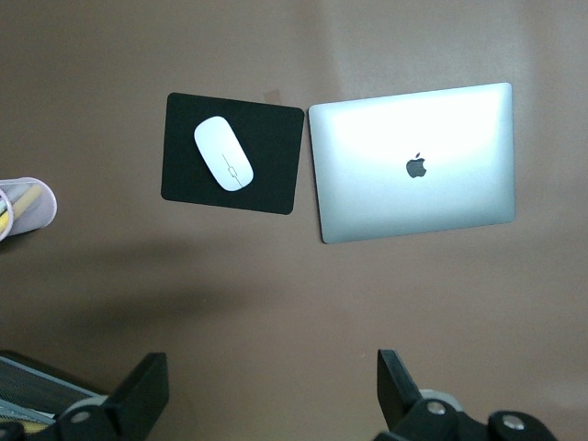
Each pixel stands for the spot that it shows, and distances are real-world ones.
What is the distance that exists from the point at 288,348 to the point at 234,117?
38.0 centimetres

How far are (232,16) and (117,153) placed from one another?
0.874 ft

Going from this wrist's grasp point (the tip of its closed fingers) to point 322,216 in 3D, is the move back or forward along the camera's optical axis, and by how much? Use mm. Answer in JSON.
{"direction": "forward", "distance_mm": 387}

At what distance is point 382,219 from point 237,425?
1.416 ft

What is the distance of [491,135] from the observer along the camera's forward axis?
1.749 ft

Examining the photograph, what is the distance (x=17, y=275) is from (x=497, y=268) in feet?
2.540

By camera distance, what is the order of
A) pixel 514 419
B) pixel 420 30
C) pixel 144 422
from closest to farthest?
pixel 514 419 < pixel 144 422 < pixel 420 30

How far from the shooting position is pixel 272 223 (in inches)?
21.97

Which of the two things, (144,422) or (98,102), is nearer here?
(144,422)

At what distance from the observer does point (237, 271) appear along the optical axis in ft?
1.868

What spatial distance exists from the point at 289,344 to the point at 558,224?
47.1 centimetres

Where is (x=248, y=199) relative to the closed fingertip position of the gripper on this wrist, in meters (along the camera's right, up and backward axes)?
(-0.064, 0.100, -0.387)

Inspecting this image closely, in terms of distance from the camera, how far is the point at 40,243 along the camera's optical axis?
0.562 meters

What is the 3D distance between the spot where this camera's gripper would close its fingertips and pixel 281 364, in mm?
464

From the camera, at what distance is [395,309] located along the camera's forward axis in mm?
581

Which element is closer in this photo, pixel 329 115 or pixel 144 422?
pixel 144 422

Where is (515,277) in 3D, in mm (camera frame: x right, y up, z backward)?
(356, -87, -573)

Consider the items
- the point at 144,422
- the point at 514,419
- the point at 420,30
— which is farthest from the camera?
the point at 420,30

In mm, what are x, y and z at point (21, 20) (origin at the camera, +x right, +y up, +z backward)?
(-396, 293, -511)

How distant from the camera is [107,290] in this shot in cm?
57.4

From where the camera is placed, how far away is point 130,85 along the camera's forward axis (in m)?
0.525

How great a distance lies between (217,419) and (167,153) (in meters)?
0.453

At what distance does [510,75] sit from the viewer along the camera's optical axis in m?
0.525

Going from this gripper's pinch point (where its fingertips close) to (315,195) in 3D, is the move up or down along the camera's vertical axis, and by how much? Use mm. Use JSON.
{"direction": "up", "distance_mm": 107}

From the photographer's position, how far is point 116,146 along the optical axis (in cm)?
53.8

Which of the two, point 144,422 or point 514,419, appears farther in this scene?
point 144,422

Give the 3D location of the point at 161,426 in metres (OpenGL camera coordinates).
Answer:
(-0.235, -0.350, -0.611)
